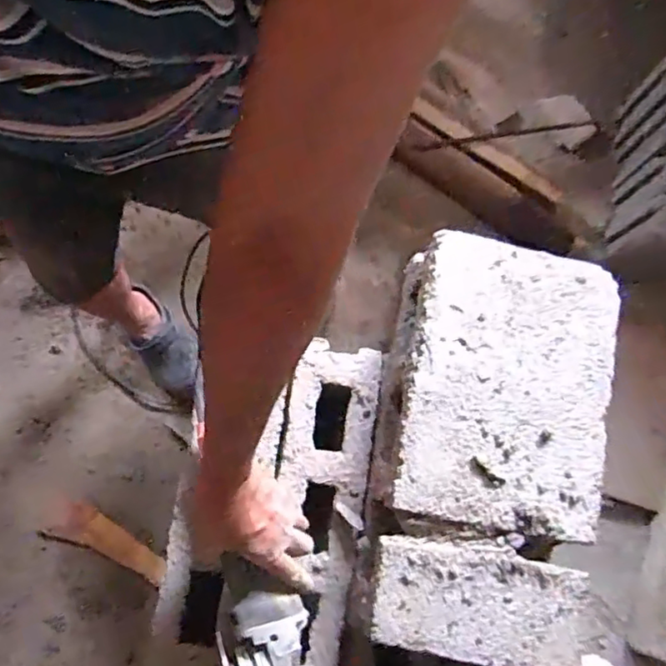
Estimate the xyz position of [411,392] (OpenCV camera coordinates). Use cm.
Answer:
(7.0, 6.1, 60.0)

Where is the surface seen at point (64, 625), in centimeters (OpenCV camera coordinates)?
(-52.1, 57.2, 108.1)

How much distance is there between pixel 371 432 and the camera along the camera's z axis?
2.217 ft

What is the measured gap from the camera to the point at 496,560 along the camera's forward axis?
574mm

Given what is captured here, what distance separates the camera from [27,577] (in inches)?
42.44

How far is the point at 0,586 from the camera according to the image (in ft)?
3.494

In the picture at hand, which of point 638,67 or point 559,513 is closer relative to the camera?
point 559,513

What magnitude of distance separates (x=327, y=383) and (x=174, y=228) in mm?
748

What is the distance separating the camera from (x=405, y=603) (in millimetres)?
546

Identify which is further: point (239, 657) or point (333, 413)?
point (333, 413)

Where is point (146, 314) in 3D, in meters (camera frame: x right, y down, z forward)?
(-0.376, -0.031, 1.181)

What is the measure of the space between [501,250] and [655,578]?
2.734ft

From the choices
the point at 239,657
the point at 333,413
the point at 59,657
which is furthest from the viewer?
the point at 59,657

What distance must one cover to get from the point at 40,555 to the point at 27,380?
35.5 centimetres

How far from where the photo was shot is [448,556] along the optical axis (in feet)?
1.861

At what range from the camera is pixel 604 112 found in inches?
59.43

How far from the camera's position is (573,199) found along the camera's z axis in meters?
1.508

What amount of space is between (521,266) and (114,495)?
0.876m

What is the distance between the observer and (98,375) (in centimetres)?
121.3

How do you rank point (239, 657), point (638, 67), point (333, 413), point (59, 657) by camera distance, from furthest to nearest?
point (638, 67)
point (59, 657)
point (333, 413)
point (239, 657)

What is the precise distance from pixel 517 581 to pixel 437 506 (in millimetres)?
96

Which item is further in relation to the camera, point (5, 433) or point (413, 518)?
point (5, 433)

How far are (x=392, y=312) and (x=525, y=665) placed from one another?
78.5 cm
